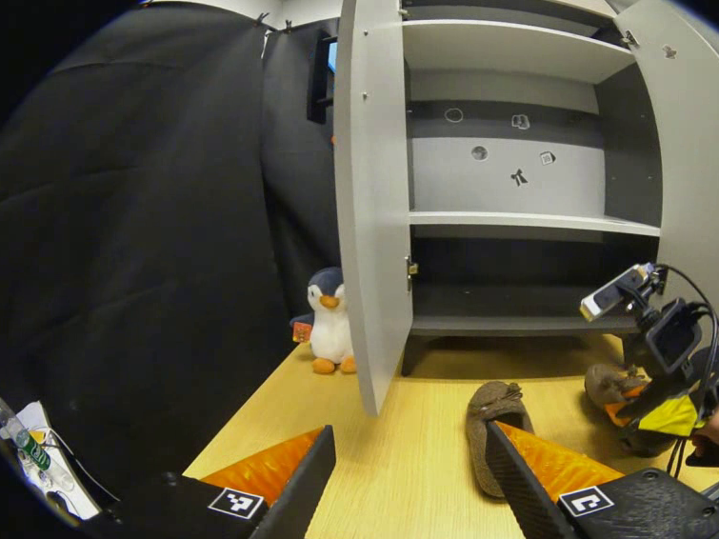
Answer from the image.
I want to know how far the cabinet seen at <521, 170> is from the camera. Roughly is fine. about 64 centimeters
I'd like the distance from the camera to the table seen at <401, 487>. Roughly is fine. about 27 centimeters
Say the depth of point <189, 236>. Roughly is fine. about 79 centimeters
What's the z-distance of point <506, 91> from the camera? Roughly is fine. about 59 centimeters
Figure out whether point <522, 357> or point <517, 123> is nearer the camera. point <522, 357>
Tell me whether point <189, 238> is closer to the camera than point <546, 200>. no
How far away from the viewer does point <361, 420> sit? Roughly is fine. about 41 centimeters
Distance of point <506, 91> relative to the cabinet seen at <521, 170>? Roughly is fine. about 26 centimeters
